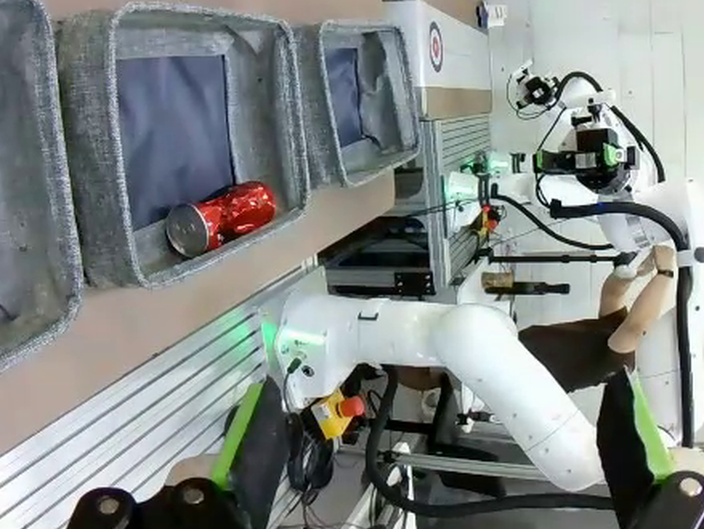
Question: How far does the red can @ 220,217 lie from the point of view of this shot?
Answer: Its depth is about 54.6 cm.

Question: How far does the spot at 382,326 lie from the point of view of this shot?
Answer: The depth is 94.6 cm.

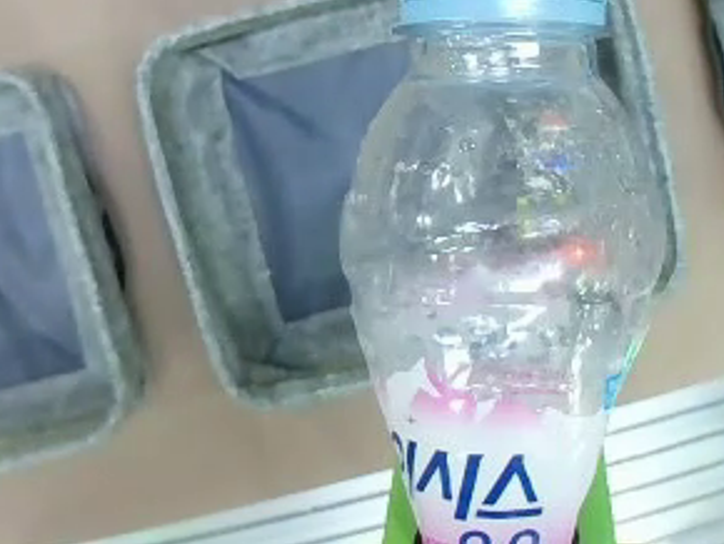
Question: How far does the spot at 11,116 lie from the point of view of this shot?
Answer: Its depth is about 55.0 cm.

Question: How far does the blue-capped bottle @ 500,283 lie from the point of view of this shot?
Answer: The depth is 10.6 cm.

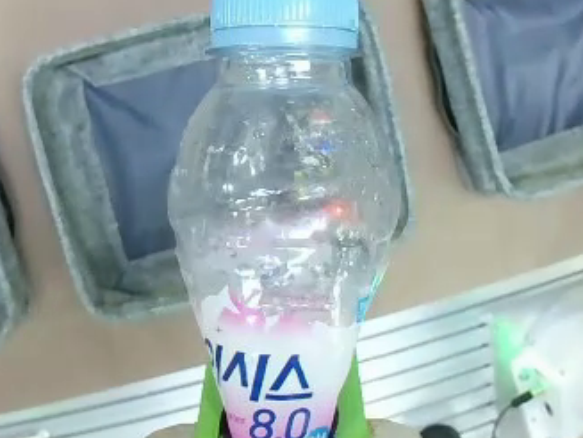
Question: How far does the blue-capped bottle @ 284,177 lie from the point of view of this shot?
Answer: Its depth is about 10.8 cm.

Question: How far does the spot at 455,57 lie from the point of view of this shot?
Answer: The depth is 54.9 cm.

